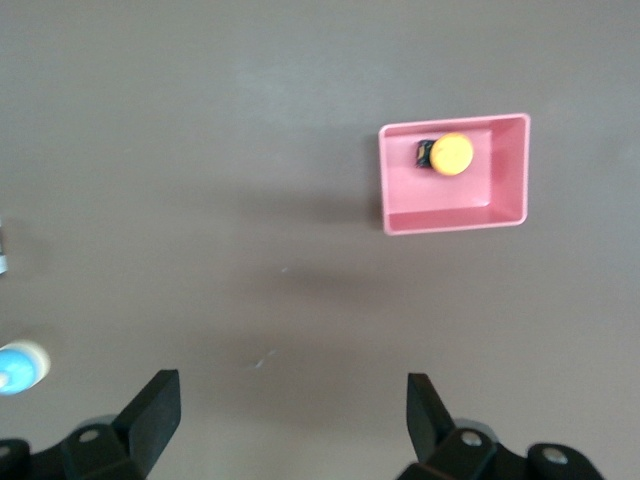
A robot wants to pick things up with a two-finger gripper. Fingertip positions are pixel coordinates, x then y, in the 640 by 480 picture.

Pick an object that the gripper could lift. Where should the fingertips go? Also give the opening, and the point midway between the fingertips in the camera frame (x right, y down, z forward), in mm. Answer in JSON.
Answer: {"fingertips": [[435, 242], [437, 202]], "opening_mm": 44, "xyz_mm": [125, -21, 426]}

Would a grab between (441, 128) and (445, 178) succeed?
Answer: Yes

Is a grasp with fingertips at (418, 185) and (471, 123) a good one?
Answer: Yes

